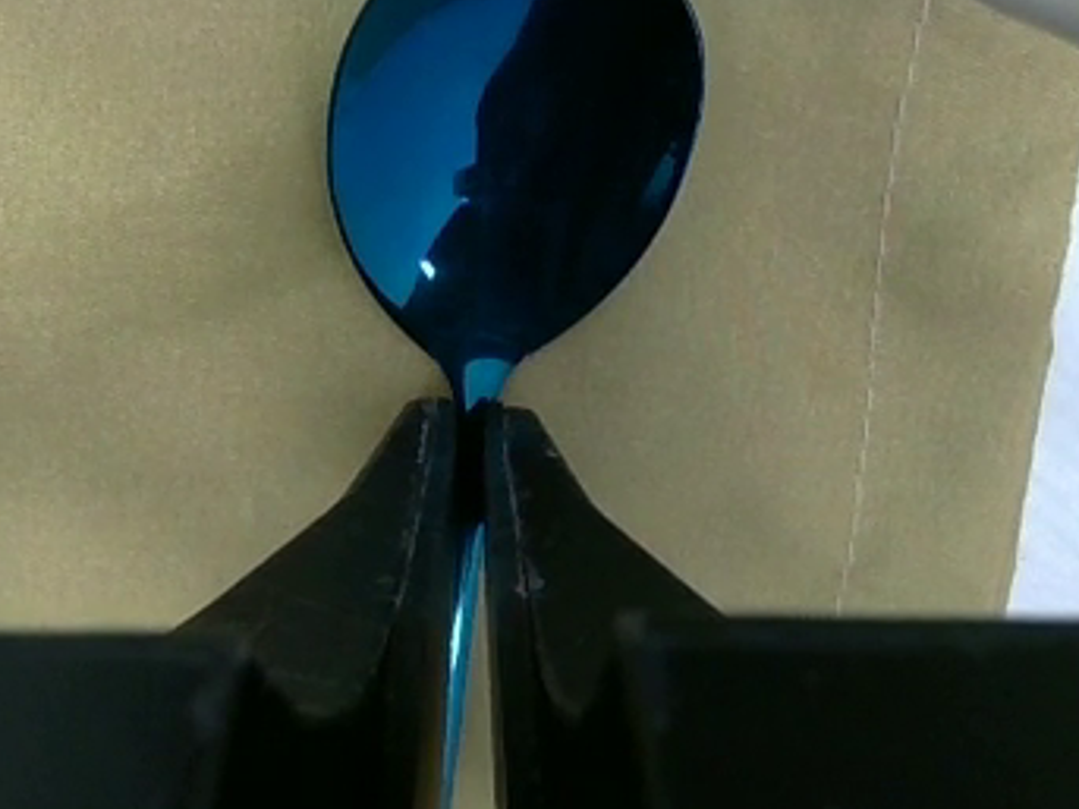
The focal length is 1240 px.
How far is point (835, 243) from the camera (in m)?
0.151
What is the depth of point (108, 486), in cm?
14.6
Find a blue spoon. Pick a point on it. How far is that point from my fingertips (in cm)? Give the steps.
Where the fingertips would meet: at (467, 421), depth ≈ 14.9 cm
Blue spoon: at (517, 92), depth ≈ 13.3 cm
Ahead = object depth - fingertip depth = 13.3 - 14.9 = -1.6 cm
Right of the fingertips ≈ 0.5 cm
Down from the fingertips ≈ -3.7 cm
Total distance = √(ahead² + right² + down²) = √((-1.6)² + 0.5² + (-3.7)²) = 4.1 cm
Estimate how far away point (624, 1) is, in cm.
13.1
